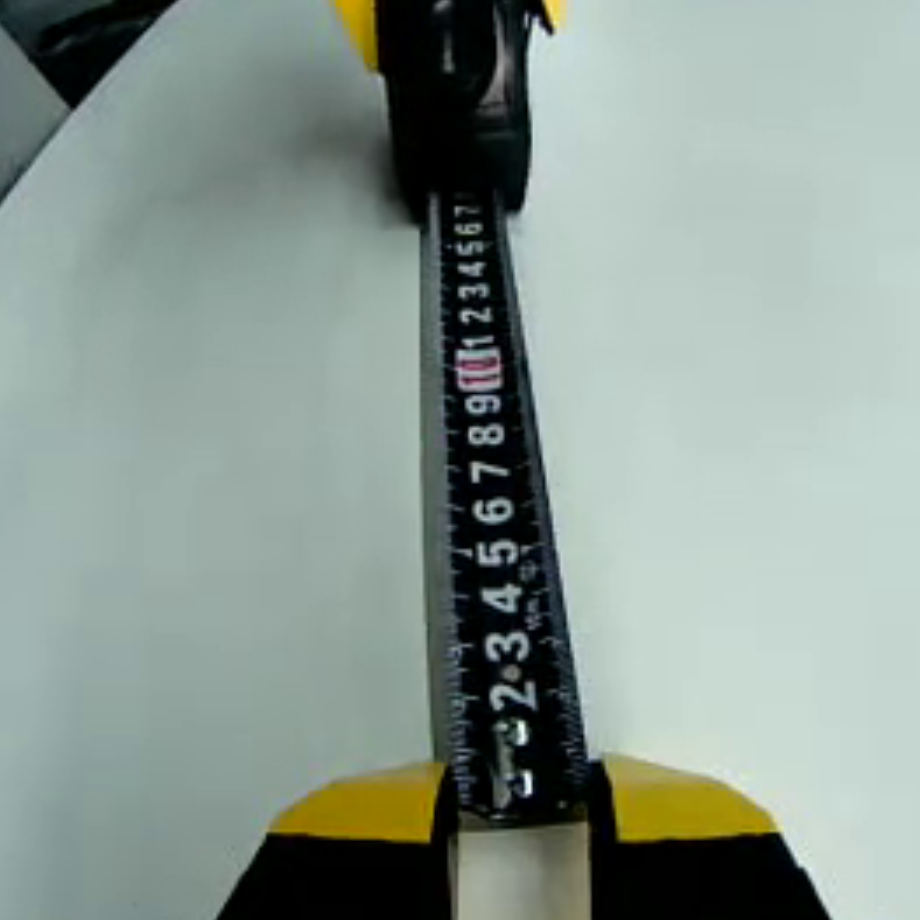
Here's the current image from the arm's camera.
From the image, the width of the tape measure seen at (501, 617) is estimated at 2.3 centimetres.
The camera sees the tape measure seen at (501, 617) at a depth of 13.4 centimetres.
